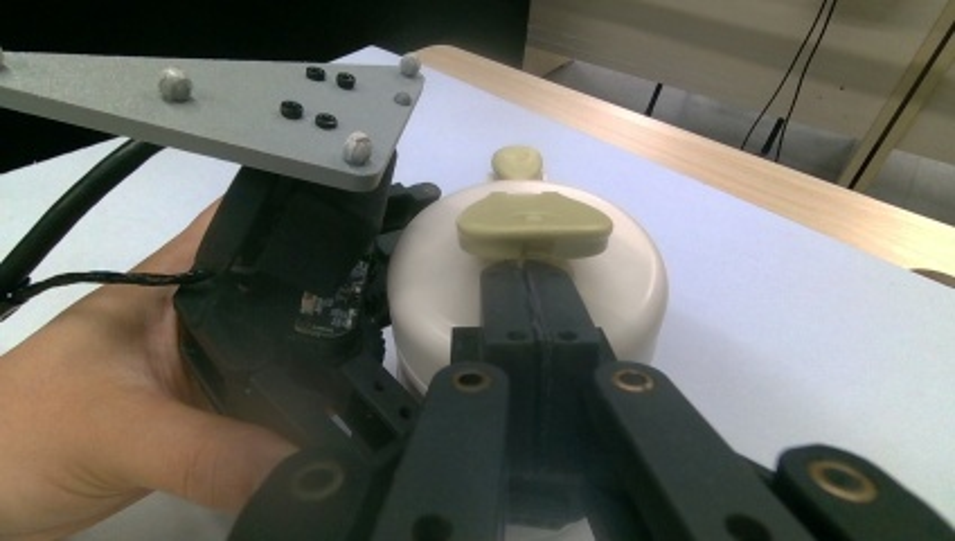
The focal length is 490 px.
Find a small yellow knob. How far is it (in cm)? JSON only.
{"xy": [516, 161], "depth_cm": 17.2}
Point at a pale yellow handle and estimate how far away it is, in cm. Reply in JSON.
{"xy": [537, 224], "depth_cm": 9.7}
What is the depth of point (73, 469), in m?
0.113
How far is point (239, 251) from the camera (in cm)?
10.7
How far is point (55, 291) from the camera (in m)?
0.286
